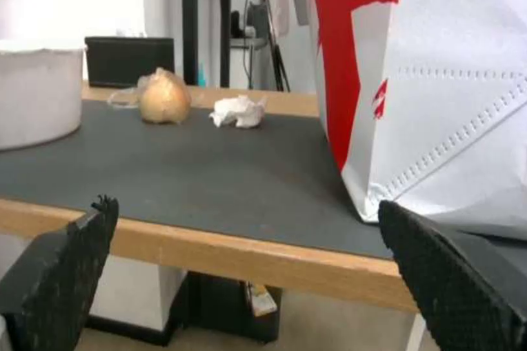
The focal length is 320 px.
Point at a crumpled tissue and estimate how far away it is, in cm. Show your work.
Location: (237, 111)
Edges: (211, 112), (264, 112)
Apparent size = 264 - 211 = 53 px
Actual size ≈ 9.3 cm
Distance = focal length × actual size / apparent size = 320 × 9.3 / 53 = 56.2 cm
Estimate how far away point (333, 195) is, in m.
0.339
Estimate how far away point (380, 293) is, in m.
0.251
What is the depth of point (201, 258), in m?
0.280
